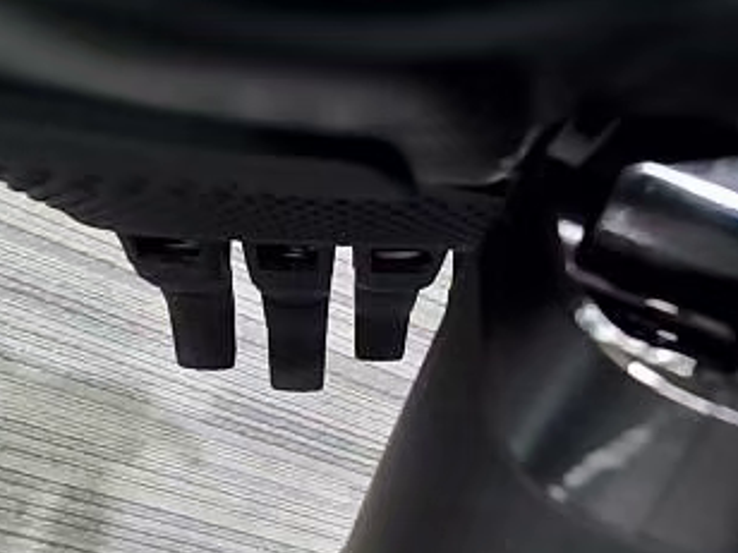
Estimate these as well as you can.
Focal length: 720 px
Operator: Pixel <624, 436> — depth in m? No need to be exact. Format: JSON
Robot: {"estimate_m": 0.06}
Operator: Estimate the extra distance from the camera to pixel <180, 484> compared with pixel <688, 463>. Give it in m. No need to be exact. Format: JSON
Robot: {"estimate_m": 0.53}
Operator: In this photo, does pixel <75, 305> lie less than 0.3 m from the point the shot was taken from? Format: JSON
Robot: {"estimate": false}
